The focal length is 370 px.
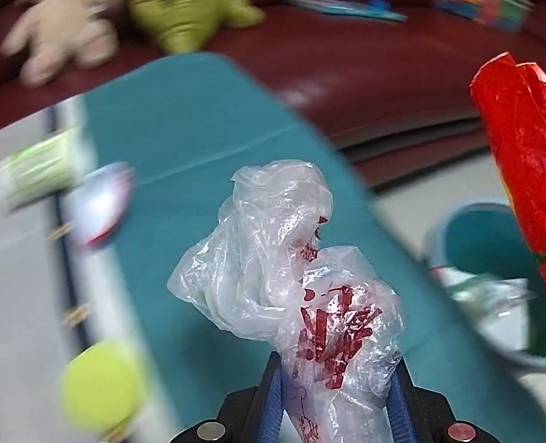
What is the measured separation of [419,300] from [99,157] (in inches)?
13.00

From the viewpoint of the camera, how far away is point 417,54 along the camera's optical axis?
746 millimetres

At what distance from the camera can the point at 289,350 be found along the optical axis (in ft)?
0.343

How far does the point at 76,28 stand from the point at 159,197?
0.593 meters

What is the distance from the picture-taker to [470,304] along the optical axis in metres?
0.364

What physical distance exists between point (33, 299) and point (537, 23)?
1.803 meters

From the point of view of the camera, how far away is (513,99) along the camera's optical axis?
15.3cm

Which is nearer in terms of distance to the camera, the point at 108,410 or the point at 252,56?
the point at 108,410

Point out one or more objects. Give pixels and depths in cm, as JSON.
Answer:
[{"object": "lime-green round lid", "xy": [101, 393], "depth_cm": 18.8}]

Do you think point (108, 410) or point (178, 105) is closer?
point (108, 410)

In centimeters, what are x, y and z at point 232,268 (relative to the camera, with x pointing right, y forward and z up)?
(-1.4, 12.4, -1.5)

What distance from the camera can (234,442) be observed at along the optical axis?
69 mm

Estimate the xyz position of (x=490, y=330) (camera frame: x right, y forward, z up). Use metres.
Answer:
(0.240, 0.343, -0.116)

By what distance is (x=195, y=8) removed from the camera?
2.169ft

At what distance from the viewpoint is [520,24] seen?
1127 mm

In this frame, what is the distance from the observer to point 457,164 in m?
1.159

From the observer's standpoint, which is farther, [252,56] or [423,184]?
[423,184]

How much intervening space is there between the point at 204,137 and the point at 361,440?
12.87 inches
